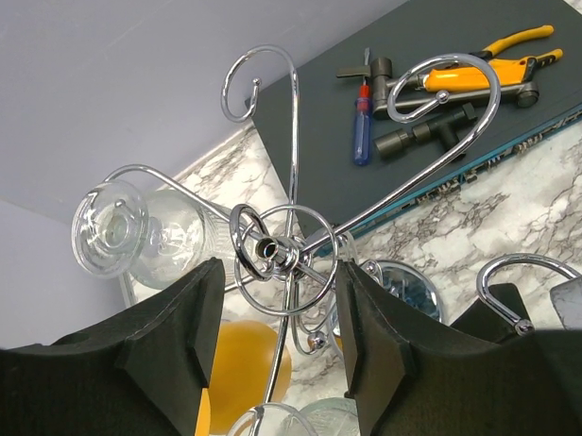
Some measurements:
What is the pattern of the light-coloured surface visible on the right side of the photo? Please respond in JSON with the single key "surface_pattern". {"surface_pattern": "marble"}
For my depth test, please say which of point (90, 40) and point (146, 272) is the farther object. point (90, 40)
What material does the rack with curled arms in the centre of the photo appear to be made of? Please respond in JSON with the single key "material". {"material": "shiny metal"}
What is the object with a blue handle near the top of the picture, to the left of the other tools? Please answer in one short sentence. It is a screwdriver.
Say the depth of the rack near (275, 249). Measure in cm. 16.0 cm
Give the 3D distance separating the rack near (275, 249) and point (419, 192). Measure in cm. 34.5 cm
